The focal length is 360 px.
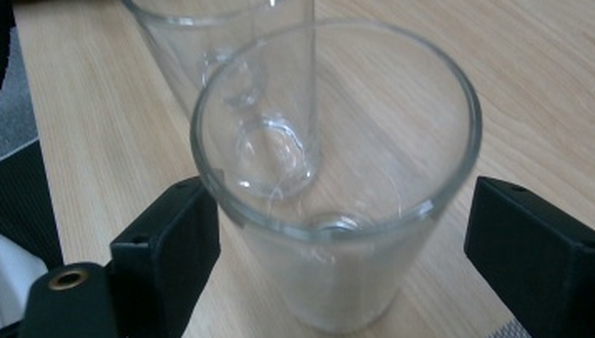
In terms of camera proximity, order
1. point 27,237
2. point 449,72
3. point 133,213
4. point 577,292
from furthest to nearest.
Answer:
point 27,237 > point 133,213 > point 449,72 > point 577,292

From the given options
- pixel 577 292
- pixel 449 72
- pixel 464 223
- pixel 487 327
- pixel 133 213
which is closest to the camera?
pixel 577 292

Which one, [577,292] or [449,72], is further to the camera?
[449,72]

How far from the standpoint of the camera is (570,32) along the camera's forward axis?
24.8 centimetres

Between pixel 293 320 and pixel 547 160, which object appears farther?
pixel 547 160

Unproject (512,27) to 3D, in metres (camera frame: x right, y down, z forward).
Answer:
(0.154, -0.101, 0.257)

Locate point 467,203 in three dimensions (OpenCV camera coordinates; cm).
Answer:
(8.8, 1.8, 18.3)

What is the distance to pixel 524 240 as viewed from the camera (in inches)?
3.10

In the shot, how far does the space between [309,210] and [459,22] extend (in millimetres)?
191

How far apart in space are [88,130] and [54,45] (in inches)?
4.28

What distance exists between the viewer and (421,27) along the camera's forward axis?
265mm

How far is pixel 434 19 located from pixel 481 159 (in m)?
0.128

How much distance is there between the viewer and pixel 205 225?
0.292 ft

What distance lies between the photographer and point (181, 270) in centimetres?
7.7

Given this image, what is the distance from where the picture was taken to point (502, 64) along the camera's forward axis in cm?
23.7

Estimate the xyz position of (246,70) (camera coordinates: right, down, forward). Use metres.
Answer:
(-0.016, -0.030, 0.112)

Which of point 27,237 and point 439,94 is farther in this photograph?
point 27,237

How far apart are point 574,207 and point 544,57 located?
114mm

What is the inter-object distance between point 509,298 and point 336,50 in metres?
0.089

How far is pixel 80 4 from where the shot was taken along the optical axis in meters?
0.325

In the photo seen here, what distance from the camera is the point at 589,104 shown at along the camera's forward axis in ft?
0.695

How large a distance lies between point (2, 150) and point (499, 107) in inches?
55.70

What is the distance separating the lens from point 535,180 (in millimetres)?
187
